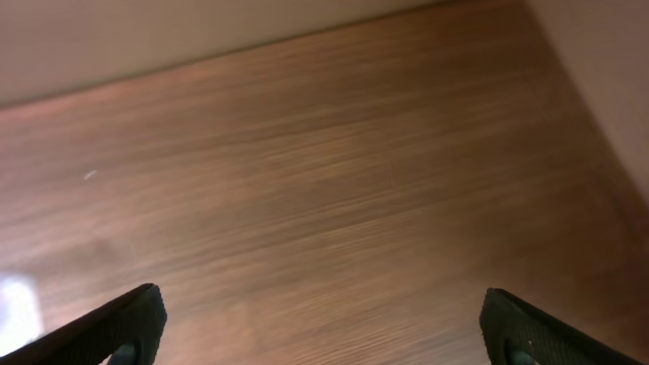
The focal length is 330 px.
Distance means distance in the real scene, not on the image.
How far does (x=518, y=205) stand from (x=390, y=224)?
0.159 m

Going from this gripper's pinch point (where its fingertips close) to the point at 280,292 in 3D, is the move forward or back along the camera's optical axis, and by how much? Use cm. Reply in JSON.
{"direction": "forward", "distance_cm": 24.6}

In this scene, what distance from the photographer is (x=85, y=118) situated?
376 millimetres

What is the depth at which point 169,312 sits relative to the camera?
0.327m

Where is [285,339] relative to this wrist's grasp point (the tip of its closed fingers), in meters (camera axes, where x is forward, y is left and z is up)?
(0.234, 0.036, -0.124)

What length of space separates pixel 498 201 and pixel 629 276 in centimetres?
16.9

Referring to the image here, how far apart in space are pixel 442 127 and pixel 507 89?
4.44 inches

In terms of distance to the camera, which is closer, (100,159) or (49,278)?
(49,278)

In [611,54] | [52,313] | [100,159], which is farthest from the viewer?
[611,54]

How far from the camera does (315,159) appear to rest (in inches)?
15.14

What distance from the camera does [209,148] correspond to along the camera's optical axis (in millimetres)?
377

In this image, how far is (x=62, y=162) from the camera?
1.178 feet

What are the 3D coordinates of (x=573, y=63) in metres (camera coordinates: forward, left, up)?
(0.444, -0.344, 0.161)

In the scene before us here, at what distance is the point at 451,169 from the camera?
39.5 centimetres

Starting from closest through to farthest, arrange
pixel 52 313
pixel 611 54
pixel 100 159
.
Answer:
pixel 52 313 → pixel 100 159 → pixel 611 54

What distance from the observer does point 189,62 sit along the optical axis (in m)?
0.406

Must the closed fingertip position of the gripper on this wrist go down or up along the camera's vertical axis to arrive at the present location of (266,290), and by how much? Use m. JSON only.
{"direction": "down", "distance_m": 0.078}

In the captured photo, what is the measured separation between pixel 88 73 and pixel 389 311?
42.8 cm

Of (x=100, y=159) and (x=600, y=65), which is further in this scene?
(x=600, y=65)

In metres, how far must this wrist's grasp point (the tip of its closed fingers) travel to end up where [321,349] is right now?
0.270

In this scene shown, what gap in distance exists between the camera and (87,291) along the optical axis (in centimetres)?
32.6

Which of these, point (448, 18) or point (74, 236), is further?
point (448, 18)

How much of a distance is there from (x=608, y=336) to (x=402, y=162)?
29.1 centimetres

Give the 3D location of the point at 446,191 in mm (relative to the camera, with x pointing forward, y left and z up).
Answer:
(387, -147, -12)

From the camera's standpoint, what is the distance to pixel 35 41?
0.313m

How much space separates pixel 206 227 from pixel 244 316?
0.101 metres

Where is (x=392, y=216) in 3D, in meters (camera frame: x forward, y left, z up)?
(0.373, -0.081, -0.040)
